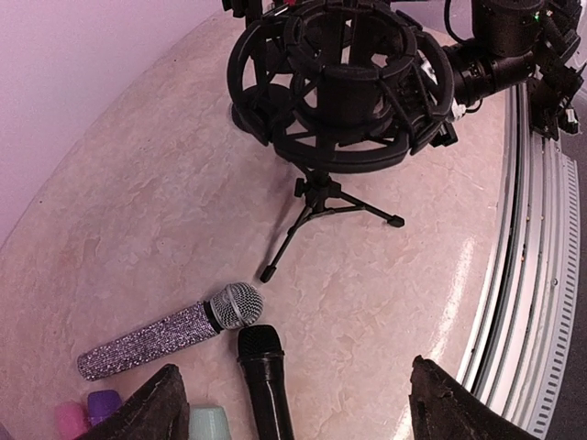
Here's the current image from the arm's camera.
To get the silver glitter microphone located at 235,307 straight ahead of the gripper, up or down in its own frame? down
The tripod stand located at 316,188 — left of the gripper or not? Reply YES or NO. NO
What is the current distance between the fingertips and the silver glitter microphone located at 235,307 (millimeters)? roughly 235 millimeters
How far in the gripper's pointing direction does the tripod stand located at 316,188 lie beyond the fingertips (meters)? roughly 0.276 meters
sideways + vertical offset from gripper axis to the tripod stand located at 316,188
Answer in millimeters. right by 25 millimeters, down by 39 millimeters
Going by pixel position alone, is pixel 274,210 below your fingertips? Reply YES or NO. NO
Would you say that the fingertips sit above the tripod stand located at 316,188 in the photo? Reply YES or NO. NO
